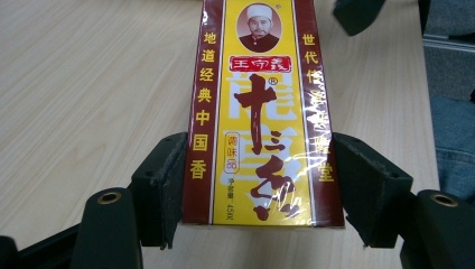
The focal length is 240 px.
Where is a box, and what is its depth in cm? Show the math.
Location: (261, 178)
Edges: (191, 113), (327, 113)
Apparent span = 327 - 191 = 136 px
Physical span ≈ 5.1 cm
Depth = focal length · physical span / apparent span = 240 · 5.1 / 136 = 9.0 cm
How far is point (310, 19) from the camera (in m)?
0.109
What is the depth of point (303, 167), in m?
0.084
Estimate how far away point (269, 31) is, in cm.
10.6
